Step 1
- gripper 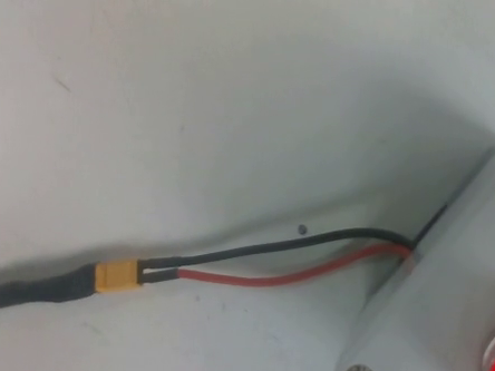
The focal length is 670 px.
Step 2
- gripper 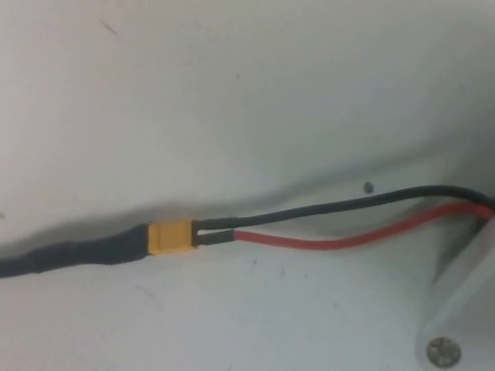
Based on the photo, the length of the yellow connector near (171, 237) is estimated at 14 mm.
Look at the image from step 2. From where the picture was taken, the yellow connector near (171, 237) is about 218 mm away.
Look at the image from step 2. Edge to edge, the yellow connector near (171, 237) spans 10 mm.
